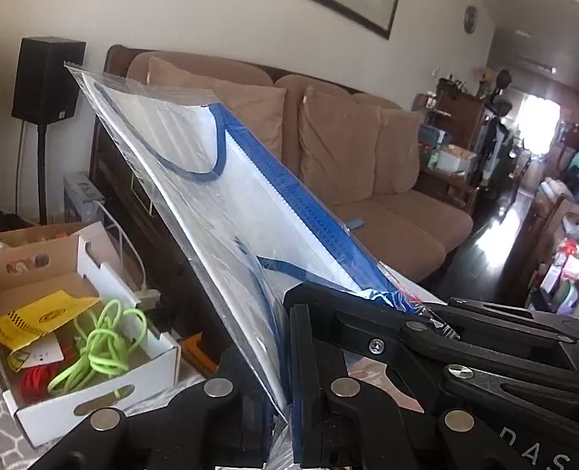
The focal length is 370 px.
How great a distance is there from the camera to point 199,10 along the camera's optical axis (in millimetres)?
1119

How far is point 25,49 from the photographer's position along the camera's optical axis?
66.2cm

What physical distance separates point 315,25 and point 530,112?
13.465ft

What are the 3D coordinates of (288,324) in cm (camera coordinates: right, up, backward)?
(0.0, -2.8, -11.3)

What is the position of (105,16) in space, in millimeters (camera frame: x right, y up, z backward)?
(-576, 682, -894)

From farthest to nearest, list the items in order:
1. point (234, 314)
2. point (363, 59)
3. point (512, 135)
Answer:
point (512, 135)
point (363, 59)
point (234, 314)

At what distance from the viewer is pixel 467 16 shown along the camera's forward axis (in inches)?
108.13

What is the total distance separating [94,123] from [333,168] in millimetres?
971

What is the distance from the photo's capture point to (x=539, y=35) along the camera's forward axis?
9.931 feet

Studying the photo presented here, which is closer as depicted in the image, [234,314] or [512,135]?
[234,314]

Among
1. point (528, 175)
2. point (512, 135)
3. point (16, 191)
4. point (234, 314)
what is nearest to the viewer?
point (234, 314)

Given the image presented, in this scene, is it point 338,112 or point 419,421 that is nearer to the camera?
point 419,421

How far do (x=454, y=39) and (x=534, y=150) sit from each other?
2.40 meters

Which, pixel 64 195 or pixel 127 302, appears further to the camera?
pixel 64 195

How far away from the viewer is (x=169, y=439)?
0.201ft

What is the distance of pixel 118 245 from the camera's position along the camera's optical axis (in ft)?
2.76

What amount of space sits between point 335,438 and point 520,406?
0.142 ft

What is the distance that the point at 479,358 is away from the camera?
8.9cm

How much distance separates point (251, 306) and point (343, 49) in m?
1.96

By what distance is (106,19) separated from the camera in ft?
2.95

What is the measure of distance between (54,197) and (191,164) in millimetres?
1146

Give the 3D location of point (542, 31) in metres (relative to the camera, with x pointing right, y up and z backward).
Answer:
(2.830, 2.223, -2.867)

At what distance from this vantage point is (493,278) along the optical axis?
2527 mm
